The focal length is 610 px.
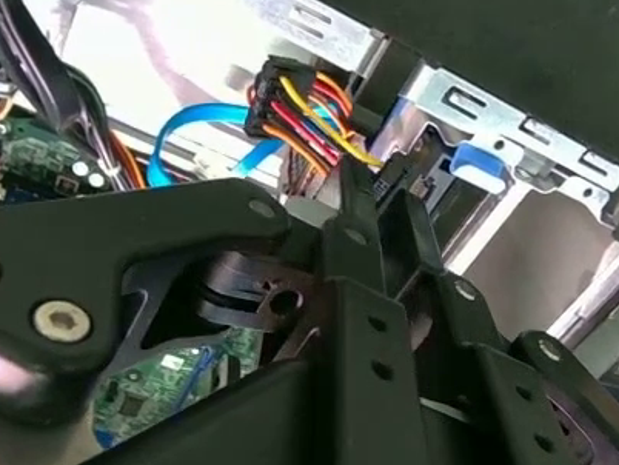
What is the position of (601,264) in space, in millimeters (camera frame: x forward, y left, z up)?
(207, -101, -11)

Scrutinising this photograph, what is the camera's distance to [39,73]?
196mm

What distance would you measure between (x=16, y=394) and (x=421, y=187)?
14.7cm

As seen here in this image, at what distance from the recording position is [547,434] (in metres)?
0.089

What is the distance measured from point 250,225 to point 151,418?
383 mm

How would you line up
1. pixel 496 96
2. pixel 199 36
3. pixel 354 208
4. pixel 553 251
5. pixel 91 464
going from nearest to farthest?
pixel 91 464
pixel 354 208
pixel 496 96
pixel 553 251
pixel 199 36

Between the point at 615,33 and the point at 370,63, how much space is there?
0.060 metres

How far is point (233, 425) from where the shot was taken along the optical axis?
0.076m

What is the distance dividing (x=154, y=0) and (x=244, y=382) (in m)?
0.269

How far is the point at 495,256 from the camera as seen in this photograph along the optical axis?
299 mm

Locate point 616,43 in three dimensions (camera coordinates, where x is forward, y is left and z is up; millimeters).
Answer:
(149, -76, 47)

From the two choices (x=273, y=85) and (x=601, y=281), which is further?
(x=601, y=281)

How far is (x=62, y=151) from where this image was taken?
1.082 ft

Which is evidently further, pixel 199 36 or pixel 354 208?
pixel 199 36

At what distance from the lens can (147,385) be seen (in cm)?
43.1

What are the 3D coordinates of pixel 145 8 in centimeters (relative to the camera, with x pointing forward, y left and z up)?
(30.8, 8.1, 11.2)

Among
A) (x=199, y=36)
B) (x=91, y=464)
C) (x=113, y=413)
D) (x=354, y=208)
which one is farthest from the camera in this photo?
(x=113, y=413)

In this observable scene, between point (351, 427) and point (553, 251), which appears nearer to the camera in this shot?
point (351, 427)

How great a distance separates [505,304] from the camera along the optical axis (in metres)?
0.278

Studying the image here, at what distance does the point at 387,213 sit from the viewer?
16.8 centimetres

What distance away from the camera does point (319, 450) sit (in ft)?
0.244

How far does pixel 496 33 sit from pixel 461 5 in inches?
0.45

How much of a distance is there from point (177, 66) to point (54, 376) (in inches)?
11.04
